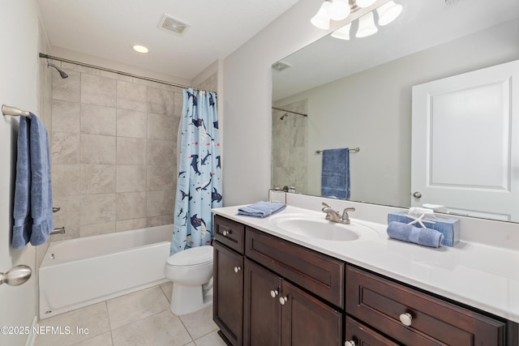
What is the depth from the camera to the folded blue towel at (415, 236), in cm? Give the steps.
Edges: (386, 228), (443, 241)
Actual size parallel to the image plane ≈ 22.6 cm
Apparent size = √((443 - 386)² + (241 - 228)²) = 58 px
Focal length ≈ 230 px
Distance = focal length · actual size / apparent size = 230 · 22.6 / 58 = 89.6 cm
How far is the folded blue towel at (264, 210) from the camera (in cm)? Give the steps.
Edges: (237, 213), (286, 205)
Actual size parallel to the image plane ≈ 31.6 cm
Apparent size = √((286 - 237)² + (213 - 205)²) = 50 px
Distance = focal length · actual size / apparent size = 230 · 31.6 / 50 = 145.4 cm
